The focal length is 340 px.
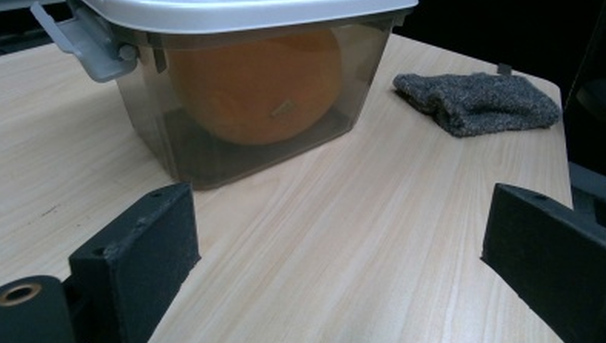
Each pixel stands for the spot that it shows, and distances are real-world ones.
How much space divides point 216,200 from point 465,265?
0.190 m

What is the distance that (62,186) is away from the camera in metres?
0.252

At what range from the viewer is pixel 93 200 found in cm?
24.5

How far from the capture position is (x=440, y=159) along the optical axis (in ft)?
1.086

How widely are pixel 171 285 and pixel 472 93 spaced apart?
0.405 metres

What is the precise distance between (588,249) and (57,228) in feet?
0.896

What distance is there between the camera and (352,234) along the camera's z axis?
0.247m

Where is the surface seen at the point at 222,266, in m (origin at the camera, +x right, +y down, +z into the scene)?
(-0.052, 0.061, 0.215)

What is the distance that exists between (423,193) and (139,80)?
23.5cm

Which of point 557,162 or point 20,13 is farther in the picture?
point 20,13

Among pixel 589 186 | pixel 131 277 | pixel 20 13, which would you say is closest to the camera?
pixel 131 277

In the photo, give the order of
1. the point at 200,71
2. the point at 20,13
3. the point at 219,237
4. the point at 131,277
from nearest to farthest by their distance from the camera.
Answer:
the point at 131,277 → the point at 200,71 → the point at 219,237 → the point at 20,13

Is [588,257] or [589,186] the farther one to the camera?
[589,186]

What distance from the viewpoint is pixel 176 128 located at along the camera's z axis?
0.713 feet

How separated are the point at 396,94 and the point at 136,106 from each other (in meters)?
0.302

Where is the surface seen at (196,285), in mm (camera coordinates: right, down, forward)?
(-65, 70, 204)

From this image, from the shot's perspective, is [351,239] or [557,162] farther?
[557,162]

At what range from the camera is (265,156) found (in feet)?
0.916

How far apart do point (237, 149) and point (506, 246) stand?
200 mm

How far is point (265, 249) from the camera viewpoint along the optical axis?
22.9cm

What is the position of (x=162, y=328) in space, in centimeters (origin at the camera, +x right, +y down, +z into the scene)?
(-7.7, 8.6, 18.3)

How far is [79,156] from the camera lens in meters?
0.278

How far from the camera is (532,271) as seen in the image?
0.262ft
